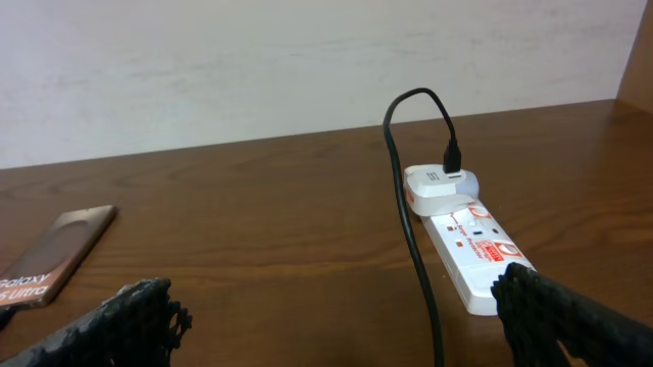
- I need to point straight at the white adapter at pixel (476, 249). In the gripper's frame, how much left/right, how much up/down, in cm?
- Right by 13.5cm; down by 10.5cm
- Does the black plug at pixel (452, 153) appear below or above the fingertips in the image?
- Above
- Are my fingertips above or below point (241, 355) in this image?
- Above
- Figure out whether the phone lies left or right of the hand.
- Left
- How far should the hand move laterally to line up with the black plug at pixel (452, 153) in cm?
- Right by 12.8cm
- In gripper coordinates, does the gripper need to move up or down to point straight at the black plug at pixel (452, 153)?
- Down
